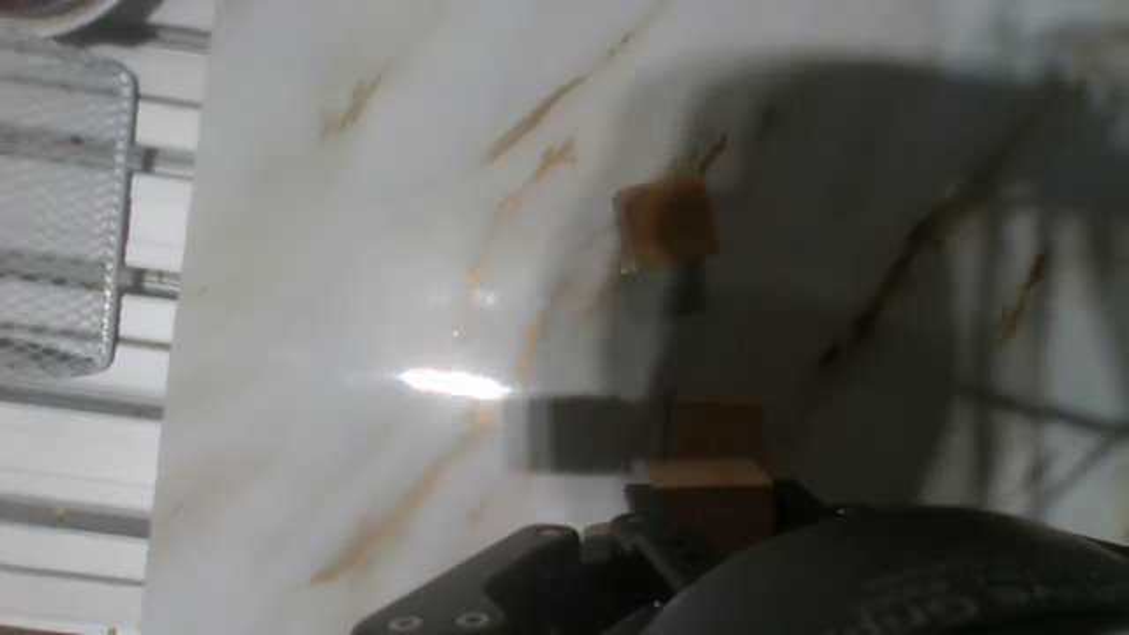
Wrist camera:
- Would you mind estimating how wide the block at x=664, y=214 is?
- Maybe 0.031 meters.
